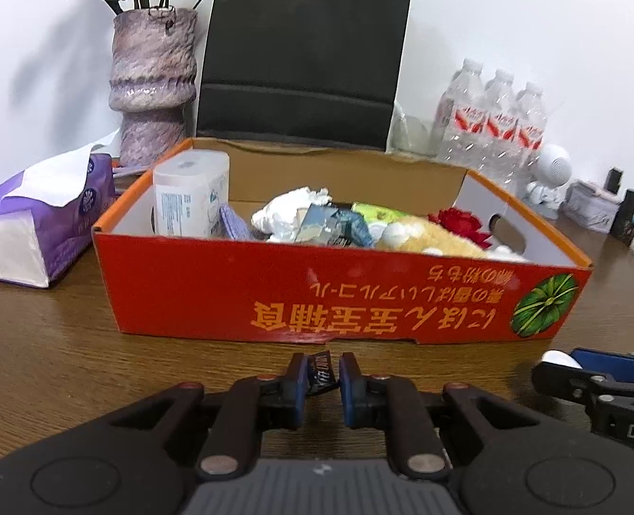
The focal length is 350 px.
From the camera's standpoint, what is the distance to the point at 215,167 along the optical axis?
0.23 meters

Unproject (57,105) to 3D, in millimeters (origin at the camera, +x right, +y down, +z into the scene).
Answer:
(-490, -294, 489)

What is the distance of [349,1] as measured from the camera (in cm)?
36.1

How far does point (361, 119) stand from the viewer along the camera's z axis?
43.2cm

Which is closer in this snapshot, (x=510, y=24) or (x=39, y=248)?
(x=39, y=248)

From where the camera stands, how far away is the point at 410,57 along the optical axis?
48.8 centimetres

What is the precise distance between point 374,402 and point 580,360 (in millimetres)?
177

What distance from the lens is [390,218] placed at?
1.113 feet

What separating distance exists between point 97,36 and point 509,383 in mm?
735

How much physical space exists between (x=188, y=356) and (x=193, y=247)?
0.222ft

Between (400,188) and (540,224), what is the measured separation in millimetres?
172

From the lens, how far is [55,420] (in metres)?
0.13

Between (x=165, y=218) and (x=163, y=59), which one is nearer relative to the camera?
(x=165, y=218)

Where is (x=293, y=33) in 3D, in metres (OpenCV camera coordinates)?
(-0.031, -0.283, 0.381)

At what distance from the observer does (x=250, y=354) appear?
7.70 inches

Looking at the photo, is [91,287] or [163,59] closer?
[91,287]

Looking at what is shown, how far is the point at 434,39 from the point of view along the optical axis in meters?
0.47

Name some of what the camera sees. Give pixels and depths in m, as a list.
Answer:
- red cardboard box [279, 288]: 0.180 m
- purple tissue pack [38, 227]: 0.190 m
- wrapped tissue roll pack [191, 194]: 0.210 m
- small dark wrapper [321, 374]: 0.136 m
- wooden table [42, 336]: 0.176 m
